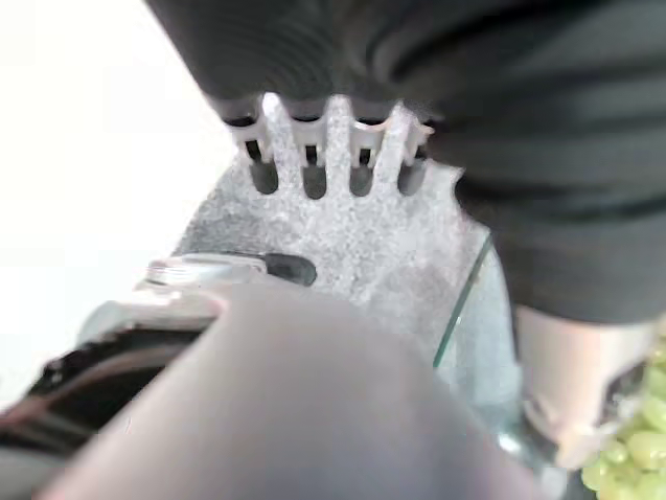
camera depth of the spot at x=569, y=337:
9.0cm.
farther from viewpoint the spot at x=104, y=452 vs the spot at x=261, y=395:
The spot at x=261, y=395.
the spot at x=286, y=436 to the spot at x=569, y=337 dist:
9.7cm.
